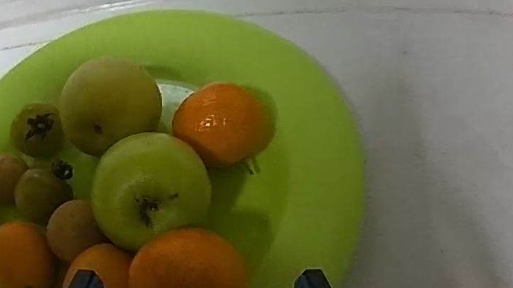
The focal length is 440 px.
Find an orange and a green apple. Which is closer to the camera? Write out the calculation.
Orange: pixel (186, 276), depth ≈ 14.2 cm
Green apple: pixel (150, 180), depth ≈ 16.3 cm
Comparison: 14.2 < 16.3
Answer: orange
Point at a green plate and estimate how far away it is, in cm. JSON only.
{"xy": [293, 216], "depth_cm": 18.5}
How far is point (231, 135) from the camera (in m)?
0.187
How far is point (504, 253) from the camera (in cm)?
17.1
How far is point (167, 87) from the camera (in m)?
0.242
